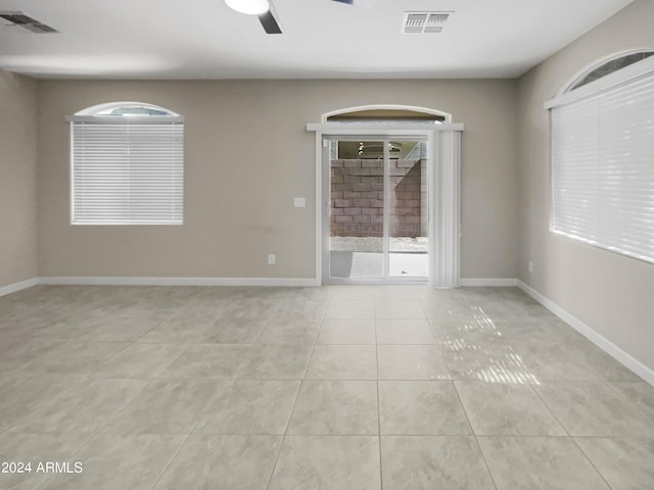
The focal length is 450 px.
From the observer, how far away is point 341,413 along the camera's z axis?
2.42 meters

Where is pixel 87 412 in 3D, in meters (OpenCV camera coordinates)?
(-1.29, 0.90, 2.44)

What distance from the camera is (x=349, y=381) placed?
9.35ft

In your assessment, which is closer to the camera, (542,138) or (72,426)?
(72,426)

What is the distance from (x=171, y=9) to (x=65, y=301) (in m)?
3.25

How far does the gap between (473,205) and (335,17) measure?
2963mm

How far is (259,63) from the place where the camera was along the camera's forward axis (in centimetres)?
493

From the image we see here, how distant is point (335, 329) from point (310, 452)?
1933 millimetres

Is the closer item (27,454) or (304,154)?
(27,454)

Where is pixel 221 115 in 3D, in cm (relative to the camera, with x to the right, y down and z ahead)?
(-132, -161, 565)

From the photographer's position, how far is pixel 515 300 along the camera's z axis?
4.94 meters

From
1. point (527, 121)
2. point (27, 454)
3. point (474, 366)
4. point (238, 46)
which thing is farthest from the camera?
point (527, 121)

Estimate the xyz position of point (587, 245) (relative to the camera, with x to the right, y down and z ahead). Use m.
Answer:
(2.17, 0.00, 3.79)

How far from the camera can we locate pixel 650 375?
2840 mm

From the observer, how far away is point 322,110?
5.62 m

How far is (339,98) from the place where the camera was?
18.4ft

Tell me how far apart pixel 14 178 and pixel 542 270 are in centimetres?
611

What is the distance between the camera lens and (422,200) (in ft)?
19.1

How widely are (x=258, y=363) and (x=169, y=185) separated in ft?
11.3

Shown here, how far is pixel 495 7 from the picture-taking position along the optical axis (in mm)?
3434

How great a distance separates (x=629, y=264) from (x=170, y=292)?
457 centimetres

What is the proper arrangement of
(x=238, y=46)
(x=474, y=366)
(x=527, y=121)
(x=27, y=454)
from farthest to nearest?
(x=527, y=121) → (x=238, y=46) → (x=474, y=366) → (x=27, y=454)

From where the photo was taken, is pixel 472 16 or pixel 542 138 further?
pixel 542 138
